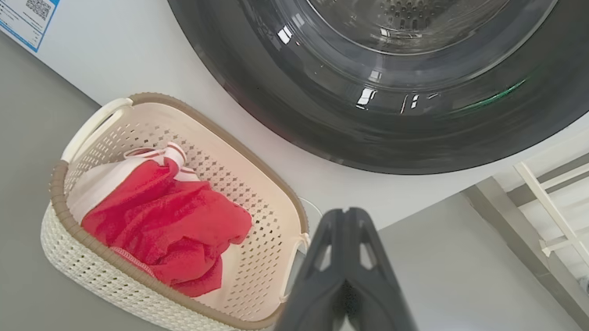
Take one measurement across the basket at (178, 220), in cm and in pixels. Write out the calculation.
True span ≈ 24.6 cm
Edges: (126, 310), (229, 134)
Span in the image = √((229 - 126)² + (310 - 134)²) = 204 px
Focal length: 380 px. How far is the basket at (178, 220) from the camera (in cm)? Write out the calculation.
Distance from the camera = focal length × true span / span in the image = 380 × 24.6 / 204 = 45.8 cm
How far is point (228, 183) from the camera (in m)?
0.560
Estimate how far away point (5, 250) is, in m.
0.389
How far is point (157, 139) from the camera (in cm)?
50.8
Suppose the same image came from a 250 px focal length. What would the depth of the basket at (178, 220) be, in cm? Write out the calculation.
Distance from the camera = focal length × true span / span in the image = 250 × 24.6 / 204 = 30.1 cm
